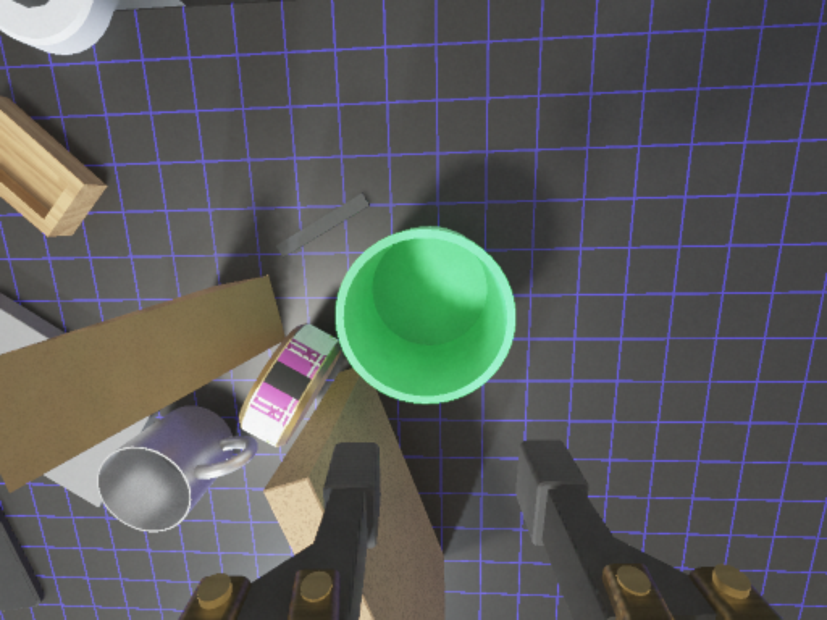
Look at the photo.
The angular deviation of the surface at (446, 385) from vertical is 1 degree.
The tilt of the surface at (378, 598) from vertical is 0 degrees.
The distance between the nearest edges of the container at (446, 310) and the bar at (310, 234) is 0.029 m.
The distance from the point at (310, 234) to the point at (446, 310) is 0.118 m.
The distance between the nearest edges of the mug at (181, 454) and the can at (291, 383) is 0.026 m.
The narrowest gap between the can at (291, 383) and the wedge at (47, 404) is 0.010 m.
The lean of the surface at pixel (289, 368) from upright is 51 degrees.
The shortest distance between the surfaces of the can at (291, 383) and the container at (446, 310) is 0.023 m.
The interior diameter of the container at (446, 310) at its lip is 0.089 m.
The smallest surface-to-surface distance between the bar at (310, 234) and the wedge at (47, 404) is 0.021 m.
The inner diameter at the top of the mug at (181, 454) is 0.068 m.
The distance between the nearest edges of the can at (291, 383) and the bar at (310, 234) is 0.056 m.
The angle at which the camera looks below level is 76 degrees.
